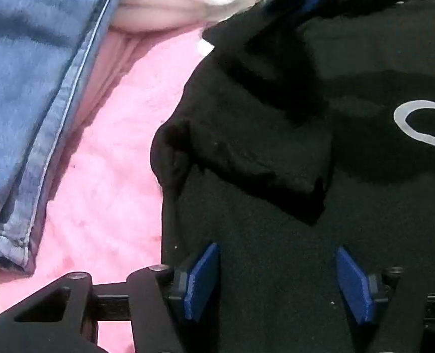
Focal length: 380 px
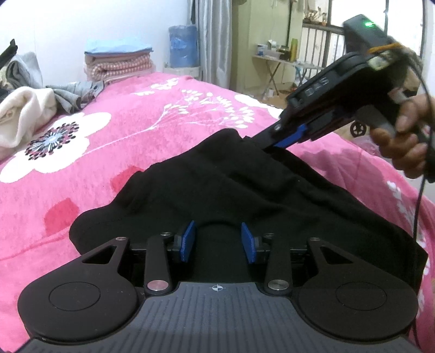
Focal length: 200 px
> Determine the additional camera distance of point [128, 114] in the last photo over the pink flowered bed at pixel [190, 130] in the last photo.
Point [128, 114] in the last photo is 4.6 centimetres farther back.
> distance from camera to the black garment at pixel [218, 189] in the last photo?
Its depth is about 16.3 centimetres.
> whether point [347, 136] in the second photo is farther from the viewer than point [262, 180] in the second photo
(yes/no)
yes
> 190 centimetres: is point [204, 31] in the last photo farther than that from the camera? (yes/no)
no
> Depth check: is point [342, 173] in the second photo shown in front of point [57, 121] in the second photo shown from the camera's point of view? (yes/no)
yes
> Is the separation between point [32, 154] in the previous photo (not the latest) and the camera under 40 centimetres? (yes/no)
yes
